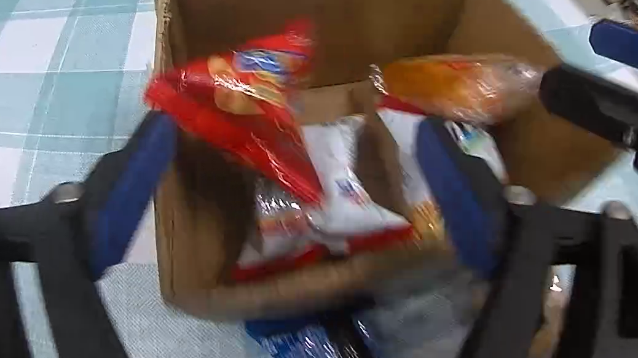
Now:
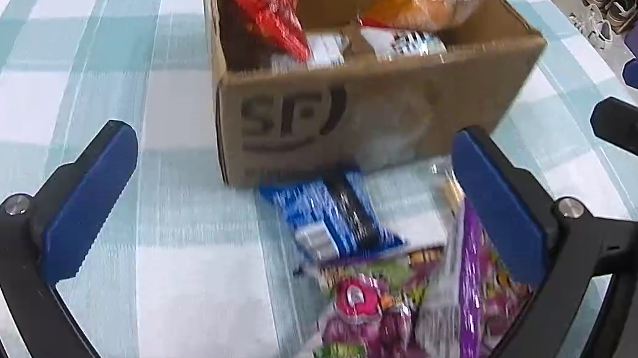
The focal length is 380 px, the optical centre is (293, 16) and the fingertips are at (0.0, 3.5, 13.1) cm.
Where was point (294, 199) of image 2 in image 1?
[286, 348]
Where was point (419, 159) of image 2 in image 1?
[450, 282]
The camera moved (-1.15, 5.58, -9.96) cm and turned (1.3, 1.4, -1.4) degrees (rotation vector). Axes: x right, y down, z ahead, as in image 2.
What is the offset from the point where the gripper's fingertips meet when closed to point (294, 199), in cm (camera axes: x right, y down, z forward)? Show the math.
Match in image 1: (286, 348)
Lens distortion: too large to triangulate
Estimated depth: about 24.3 cm
Right of the camera: about 0.0 cm
Down from the camera: about 12.9 cm
From the fingertips = (right, down, depth) - fingertips = (0.0, 12.9, 24.3) - (0.0, 3.5, 13.1) = (0.0, 9.4, 11.2) cm
Between the fingers? no
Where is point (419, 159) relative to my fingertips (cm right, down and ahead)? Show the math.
Match in image 1: (450, 282)
Lens distortion: too large to triangulate
Estimated depth: about 28.6 cm
Right of the camera: about 10.4 cm
Down from the camera: about 11.9 cm
From the fingertips = (right, down, depth) - fingertips = (10.4, 11.9, 28.6) - (0.0, 3.5, 13.1) = (10.4, 8.4, 15.5) cm
Between the fingers? no
